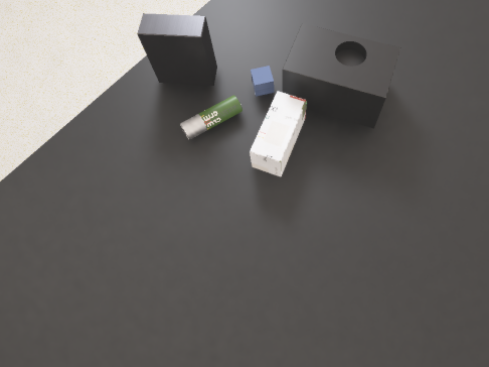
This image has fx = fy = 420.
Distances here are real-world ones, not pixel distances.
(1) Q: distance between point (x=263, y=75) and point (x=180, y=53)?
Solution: 10 centimeters
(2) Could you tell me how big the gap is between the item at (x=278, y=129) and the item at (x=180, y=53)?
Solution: 8 centimeters
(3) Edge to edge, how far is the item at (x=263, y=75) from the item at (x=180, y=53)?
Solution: 5 centimeters
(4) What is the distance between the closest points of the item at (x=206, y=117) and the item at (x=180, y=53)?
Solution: 3 centimeters
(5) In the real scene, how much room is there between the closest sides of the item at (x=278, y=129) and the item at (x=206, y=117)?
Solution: 4 centimeters
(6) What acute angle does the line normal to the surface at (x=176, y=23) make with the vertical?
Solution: 0°
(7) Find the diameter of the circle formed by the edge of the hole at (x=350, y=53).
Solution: 3 centimeters
